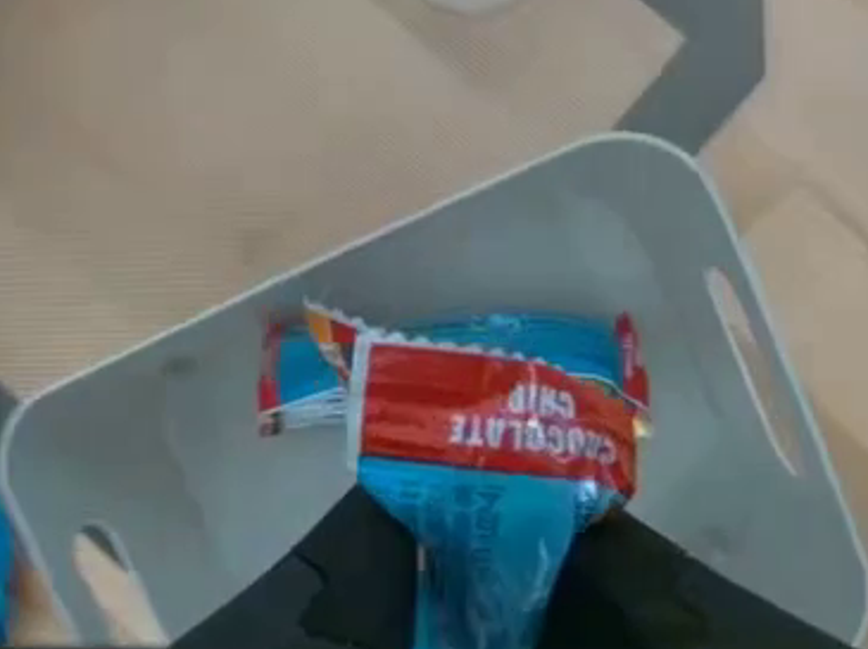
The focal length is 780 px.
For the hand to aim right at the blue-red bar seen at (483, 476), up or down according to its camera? Up.
